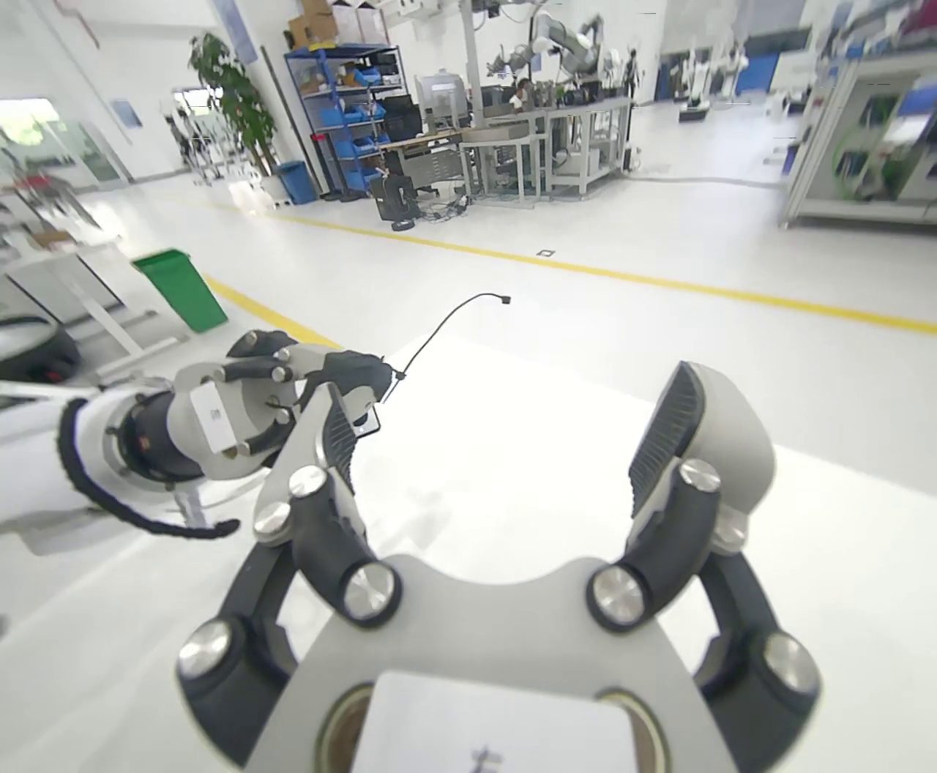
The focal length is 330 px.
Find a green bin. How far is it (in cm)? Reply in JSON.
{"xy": [181, 290], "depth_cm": 197.6}
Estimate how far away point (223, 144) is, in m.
4.824
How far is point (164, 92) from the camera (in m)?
4.482
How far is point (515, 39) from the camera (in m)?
3.253
